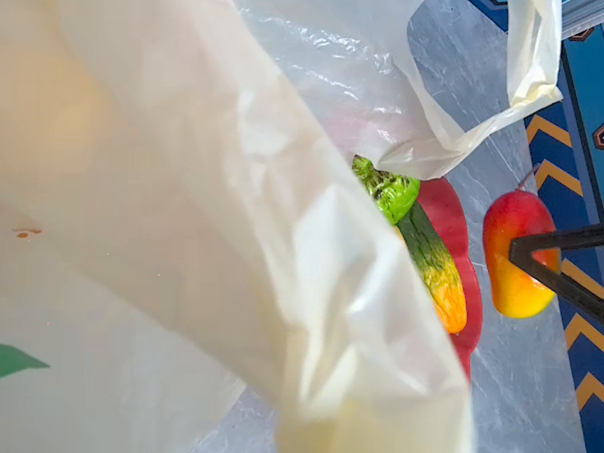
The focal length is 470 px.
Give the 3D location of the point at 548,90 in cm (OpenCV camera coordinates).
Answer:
(12.5, -6.4, 22.2)

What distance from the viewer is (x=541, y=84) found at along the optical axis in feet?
0.711

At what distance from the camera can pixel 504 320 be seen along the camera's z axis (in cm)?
59.2

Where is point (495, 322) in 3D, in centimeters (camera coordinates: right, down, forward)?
(23.6, 10.6, 57.5)

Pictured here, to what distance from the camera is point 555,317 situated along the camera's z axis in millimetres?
694

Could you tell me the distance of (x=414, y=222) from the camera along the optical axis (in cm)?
42.3

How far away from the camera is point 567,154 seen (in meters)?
0.778

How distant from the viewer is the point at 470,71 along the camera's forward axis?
2.166 feet

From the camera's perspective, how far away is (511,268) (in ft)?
1.026

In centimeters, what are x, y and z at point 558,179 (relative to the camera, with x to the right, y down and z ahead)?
(44.8, -7.9, 78.6)

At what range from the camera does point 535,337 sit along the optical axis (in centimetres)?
63.7

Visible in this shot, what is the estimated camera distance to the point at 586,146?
2.475 ft
